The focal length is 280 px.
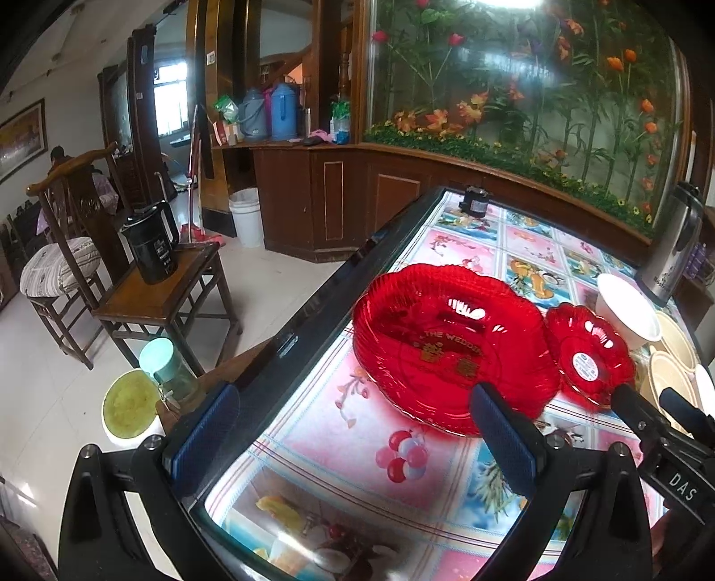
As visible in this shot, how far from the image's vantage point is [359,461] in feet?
0.58

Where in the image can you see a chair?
[67, 250]

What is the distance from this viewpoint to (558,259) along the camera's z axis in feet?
1.41

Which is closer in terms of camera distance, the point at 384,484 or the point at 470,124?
the point at 384,484

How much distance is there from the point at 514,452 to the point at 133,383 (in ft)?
2.84

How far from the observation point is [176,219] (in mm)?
2248

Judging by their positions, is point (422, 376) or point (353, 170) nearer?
point (422, 376)

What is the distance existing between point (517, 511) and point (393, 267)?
12.68 inches

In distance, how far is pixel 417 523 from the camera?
13.9cm

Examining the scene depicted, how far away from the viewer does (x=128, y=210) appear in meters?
0.73

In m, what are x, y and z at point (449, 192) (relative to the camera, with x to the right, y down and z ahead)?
(0.243, -0.280, 0.635)

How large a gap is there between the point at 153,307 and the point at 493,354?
2.732ft

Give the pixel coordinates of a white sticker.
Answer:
(584, 359)

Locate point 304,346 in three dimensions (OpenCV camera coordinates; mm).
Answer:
(-48, 43, 262)

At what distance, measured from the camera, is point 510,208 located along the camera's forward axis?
585 mm

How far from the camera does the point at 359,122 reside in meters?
1.19

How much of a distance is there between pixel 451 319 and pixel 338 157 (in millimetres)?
1275

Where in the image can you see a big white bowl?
[628, 308]

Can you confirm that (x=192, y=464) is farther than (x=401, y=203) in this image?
No

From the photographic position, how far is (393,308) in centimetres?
30.3

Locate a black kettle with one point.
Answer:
[151, 246]
